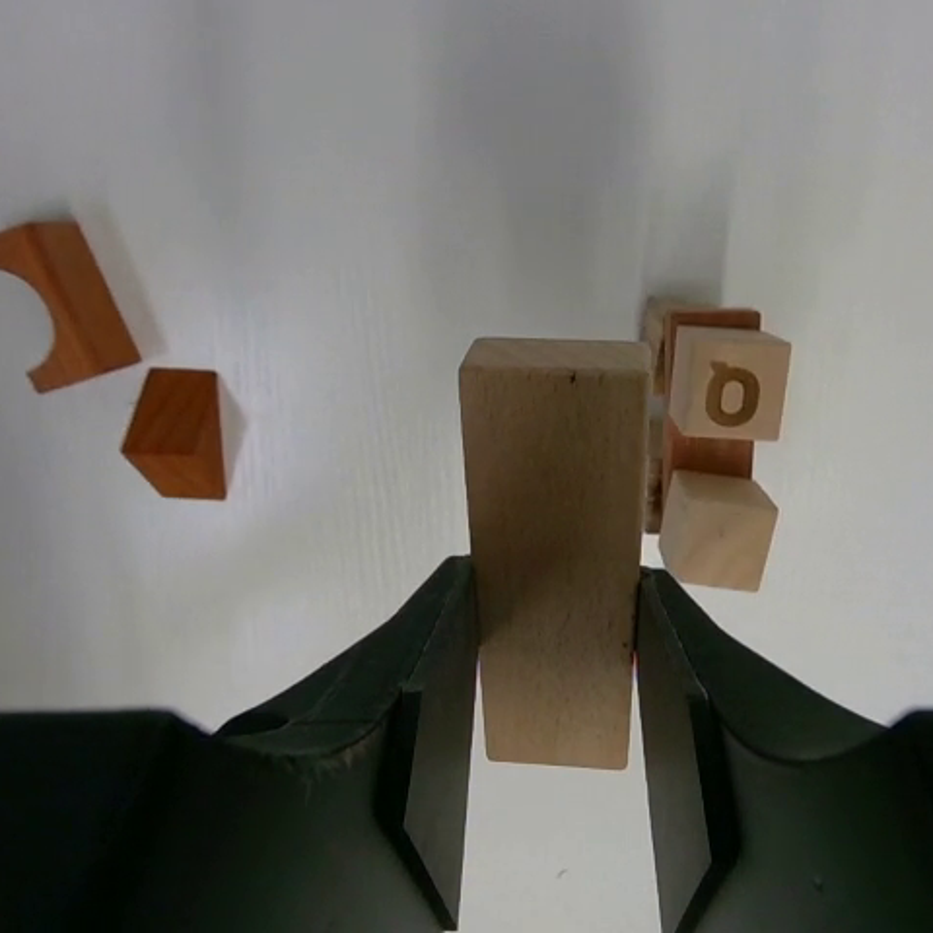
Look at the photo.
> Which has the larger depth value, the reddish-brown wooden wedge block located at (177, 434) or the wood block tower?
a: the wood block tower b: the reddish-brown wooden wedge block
b: the reddish-brown wooden wedge block
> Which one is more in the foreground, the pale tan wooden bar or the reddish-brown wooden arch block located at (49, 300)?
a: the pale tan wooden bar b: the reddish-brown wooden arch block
a: the pale tan wooden bar
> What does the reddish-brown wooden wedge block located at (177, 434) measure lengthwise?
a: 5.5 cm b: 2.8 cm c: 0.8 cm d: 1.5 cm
a: 5.5 cm
